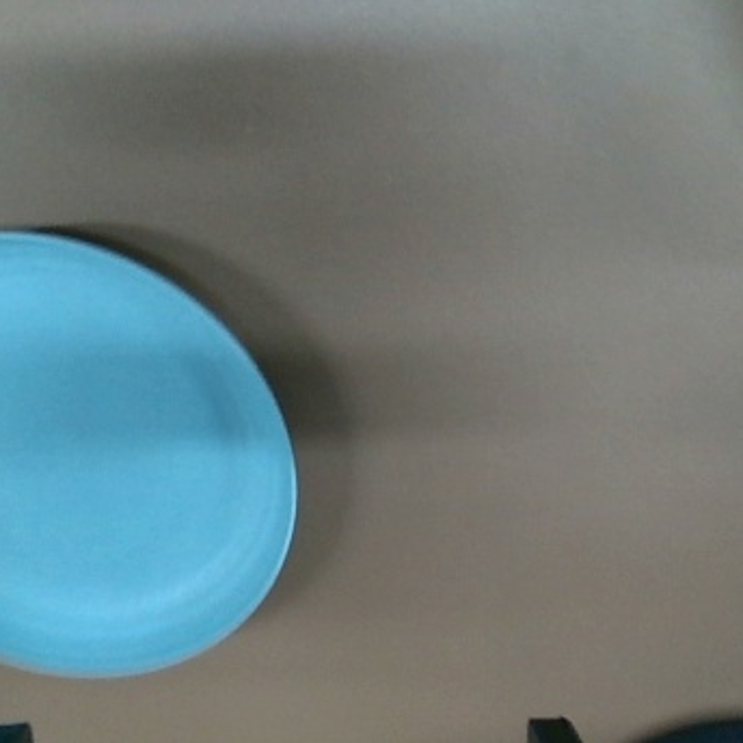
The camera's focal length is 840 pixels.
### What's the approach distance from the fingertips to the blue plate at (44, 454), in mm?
198 millimeters

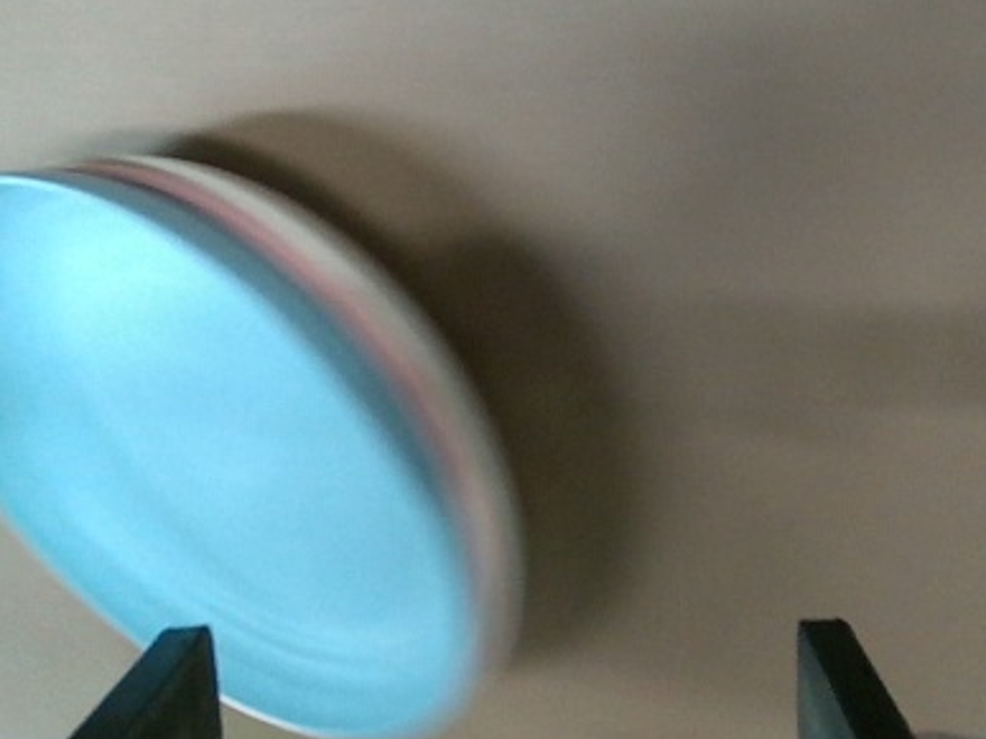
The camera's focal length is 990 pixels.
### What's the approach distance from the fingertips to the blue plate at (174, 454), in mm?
156 millimeters

